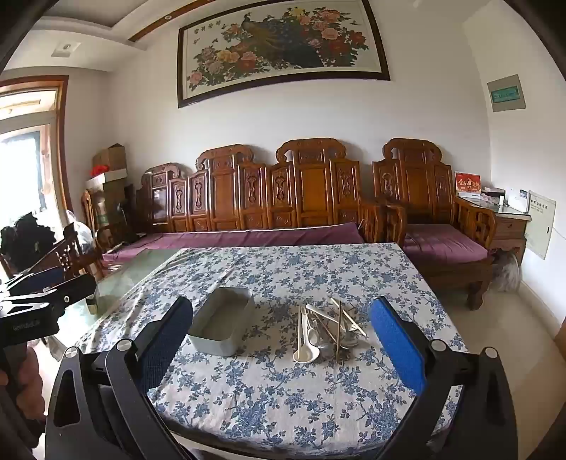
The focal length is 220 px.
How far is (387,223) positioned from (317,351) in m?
0.98

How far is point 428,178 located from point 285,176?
112.5 centimetres

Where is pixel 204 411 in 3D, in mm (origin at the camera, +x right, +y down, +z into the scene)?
(-142, 319, 291)

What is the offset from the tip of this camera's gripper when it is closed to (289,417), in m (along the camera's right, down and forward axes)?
(0.012, 0.270, 0.153)

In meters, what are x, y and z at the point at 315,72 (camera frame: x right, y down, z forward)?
(0.261, -1.279, 1.306)

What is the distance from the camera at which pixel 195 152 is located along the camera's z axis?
5.619 ft

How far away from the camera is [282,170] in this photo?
5.213 feet

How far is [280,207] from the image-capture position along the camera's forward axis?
162.2cm

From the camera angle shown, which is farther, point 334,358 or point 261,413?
point 334,358

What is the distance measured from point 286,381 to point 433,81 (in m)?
2.16

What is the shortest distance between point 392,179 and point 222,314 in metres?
1.46

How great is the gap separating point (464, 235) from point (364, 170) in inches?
35.07

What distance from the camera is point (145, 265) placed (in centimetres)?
92.3

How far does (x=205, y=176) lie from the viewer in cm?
171.2

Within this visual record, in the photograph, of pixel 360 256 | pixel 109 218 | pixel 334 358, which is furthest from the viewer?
pixel 109 218

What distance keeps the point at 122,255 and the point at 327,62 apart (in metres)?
2.19

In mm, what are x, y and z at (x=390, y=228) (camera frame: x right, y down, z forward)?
(625, -63, 1141)

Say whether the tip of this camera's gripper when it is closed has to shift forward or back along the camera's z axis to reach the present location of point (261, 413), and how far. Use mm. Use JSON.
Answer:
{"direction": "forward", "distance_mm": 164}

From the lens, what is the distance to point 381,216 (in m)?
0.96

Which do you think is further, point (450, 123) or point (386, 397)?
point (450, 123)

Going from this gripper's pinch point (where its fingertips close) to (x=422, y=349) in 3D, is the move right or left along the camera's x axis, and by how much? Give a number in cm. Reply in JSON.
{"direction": "right", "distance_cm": 5.4}

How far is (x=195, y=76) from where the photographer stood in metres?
1.44

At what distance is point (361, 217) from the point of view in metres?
1.43

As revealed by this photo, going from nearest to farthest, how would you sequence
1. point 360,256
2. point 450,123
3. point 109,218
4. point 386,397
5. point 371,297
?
point 386,397, point 371,297, point 360,256, point 450,123, point 109,218

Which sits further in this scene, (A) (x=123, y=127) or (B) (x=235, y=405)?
(A) (x=123, y=127)

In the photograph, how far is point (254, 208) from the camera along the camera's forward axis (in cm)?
166.4

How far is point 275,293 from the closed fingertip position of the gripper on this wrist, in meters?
0.55
